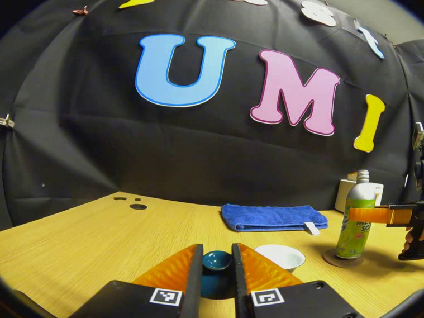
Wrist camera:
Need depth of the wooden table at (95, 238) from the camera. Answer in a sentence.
The camera is separated from the wooden table at (95, 238) by 9.7 inches.
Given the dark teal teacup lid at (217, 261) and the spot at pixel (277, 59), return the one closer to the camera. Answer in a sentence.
Between the dark teal teacup lid at (217, 261) and the spot at pixel (277, 59), the one more in the foreground is the dark teal teacup lid at (217, 261).
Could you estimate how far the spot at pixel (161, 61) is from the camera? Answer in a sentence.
The spot at pixel (161, 61) has a depth from the camera of 19.7 inches.
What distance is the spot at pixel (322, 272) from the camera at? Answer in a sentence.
The camera is separated from the spot at pixel (322, 272) by 7.7 inches.
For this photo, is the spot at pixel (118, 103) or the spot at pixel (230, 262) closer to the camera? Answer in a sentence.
Of the two, the spot at pixel (118, 103) and the spot at pixel (230, 262), the one nearest the camera is the spot at pixel (230, 262).
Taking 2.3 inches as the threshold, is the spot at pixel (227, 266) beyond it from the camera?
Yes.
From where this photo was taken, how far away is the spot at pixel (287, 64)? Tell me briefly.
The spot at pixel (287, 64) sits 21.6 inches from the camera.
